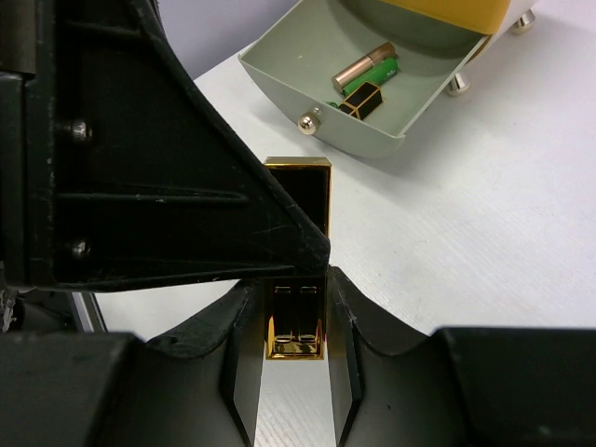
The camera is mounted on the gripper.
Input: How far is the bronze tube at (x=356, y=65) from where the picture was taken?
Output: 41.6 cm
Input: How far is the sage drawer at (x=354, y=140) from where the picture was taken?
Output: 36.0 cm
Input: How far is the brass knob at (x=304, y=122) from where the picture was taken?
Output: 37.8 cm
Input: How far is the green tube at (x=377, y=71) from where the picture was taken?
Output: 41.3 cm
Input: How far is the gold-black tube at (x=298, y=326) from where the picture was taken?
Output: 14.0 cm
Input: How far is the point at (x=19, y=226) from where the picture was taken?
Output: 8.1 cm
